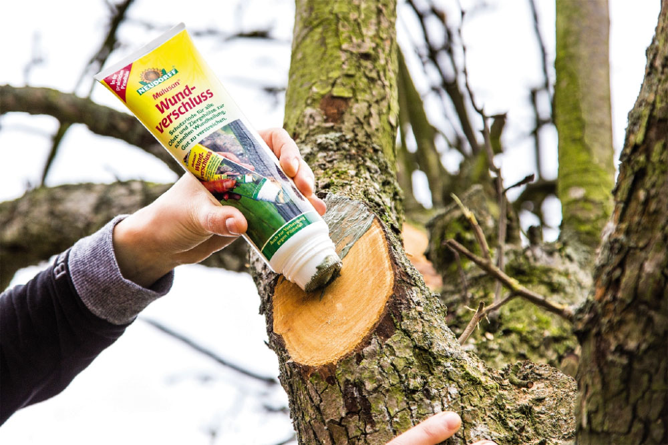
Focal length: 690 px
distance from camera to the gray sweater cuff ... 20.0 inches
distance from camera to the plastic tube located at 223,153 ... 16.3 inches
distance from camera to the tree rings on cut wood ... 16.7 inches
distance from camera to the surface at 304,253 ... 16.4 inches
